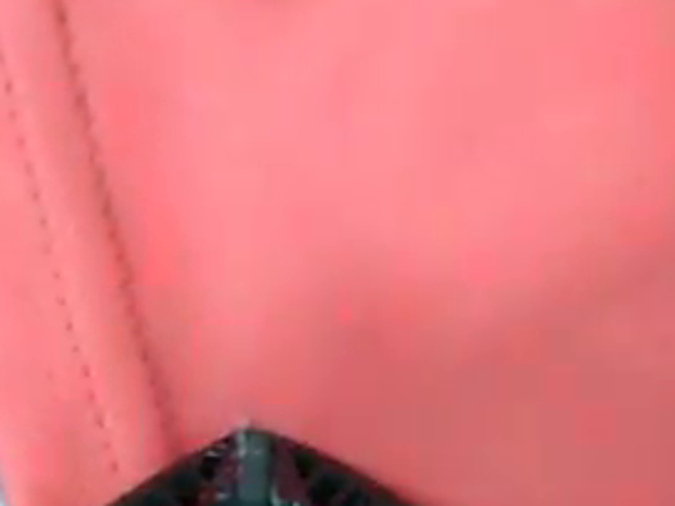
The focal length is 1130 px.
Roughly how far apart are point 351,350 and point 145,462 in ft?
0.079

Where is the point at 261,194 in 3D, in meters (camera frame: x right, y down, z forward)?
(-0.008, -0.006, 0.113)

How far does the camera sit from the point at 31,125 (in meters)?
0.110

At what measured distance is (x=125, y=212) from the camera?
11.3cm

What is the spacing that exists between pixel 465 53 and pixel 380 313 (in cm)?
2.7

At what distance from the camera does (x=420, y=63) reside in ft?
0.366

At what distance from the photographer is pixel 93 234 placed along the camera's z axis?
11.2 centimetres

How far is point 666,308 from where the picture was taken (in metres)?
0.114

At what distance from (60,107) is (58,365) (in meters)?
0.026

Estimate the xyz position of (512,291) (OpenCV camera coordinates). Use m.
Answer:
(0.017, 0.004, 0.113)

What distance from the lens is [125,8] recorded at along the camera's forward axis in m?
0.110

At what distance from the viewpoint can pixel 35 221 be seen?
111 millimetres

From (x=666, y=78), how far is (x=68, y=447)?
2.76 inches

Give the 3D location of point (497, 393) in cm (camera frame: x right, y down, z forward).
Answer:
(1.6, 1.4, 11.5)

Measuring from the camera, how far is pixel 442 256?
113 millimetres

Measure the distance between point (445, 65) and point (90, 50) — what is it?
1.37 inches

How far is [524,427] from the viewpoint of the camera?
0.115 meters
